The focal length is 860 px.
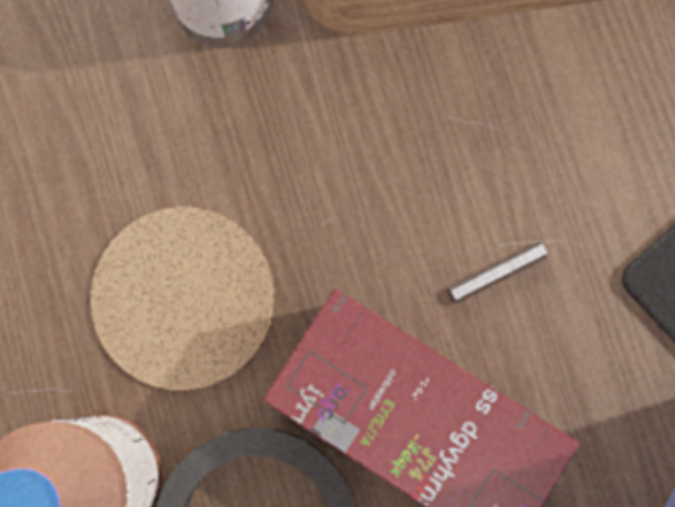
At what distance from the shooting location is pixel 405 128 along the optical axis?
476 mm

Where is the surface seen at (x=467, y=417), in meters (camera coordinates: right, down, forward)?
(0.057, 0.072, 0.381)

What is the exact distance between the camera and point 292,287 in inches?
18.11

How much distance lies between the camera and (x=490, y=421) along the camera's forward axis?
0.38 m

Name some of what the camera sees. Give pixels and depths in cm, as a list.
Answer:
- bottle [63,491]: 31.8 cm

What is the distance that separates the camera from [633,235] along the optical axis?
471 millimetres

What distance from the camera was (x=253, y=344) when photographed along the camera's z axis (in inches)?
17.73

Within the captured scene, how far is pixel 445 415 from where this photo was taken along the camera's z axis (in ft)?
1.25

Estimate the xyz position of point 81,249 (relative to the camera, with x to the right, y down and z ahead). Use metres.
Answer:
(-0.139, -0.002, 0.459)

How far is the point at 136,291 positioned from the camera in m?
0.45

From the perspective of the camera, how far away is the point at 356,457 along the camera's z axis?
1.235 ft
